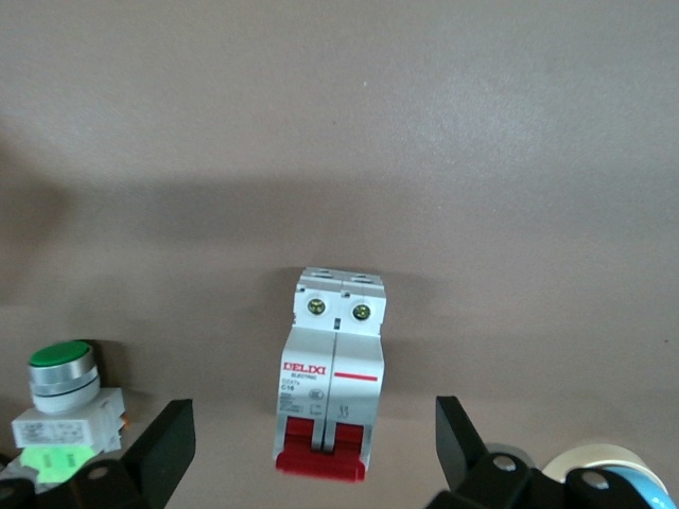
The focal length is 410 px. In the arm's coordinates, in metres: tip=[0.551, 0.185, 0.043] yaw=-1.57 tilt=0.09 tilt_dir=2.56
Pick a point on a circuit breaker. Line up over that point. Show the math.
Circuit breaker: at (331, 385)
Where the gripper would land: (314, 405)
Gap right in the picture ≈ 0.008 m
Gap up in the picture ≈ 0.017 m
Picture right, in the arm's axes = (cos(yaw), sin(yaw)) = (cos(-1.57), sin(-1.57)) = (0.001, -1.000)
Picture up, in the arm's axes = (-sin(yaw), cos(yaw)) = (1.000, 0.001)
Move = gap right × picture right + gap up × picture up = 0.008 × (0.001, -1.000) + 0.017 × (1.000, 0.001) = (0.017, -0.008) m
Target = tip + move = (0.551, 0.185) + (0.017, -0.008) = (0.568, 0.177) m
Distance to move = √(0.017² + (-0.008)²) = 0.019 m
Lined up before moving (within 0.02 m)? 0.019 < 0.02, so yes
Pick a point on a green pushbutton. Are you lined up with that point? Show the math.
Green pushbutton: at (63, 396)
Where the gripper would land: (314, 405)
Gap right in the picture ≈ -0.123 m
Gap up in the picture ≈ -0.012 m, after correcting for the viewing angle (in raw pixels, the point is above the landing spot)
Picture right, in the arm's axes = (cos(yaw), sin(yaw)) = (cos(-1.57), sin(-1.57)) = (0.001, -1.000)
Picture up, in the arm's axes = (-sin(yaw), cos(yaw)) = (1.000, 0.001)
Move = gap right × picture right + gap up × picture up = -0.123 × (0.001, -1.000) + (-0.012) × (1.000, 0.001) = (-0.012, 0.123) m
Target = tip + move = (0.551, 0.185) + (-0.012, 0.123) = (0.539, 0.308) m
Distance to move = √((-0.012)² + 0.123²) = 0.124 m
Lined up (within 0.02 m)? 0.124 ≥ 0.02, so no
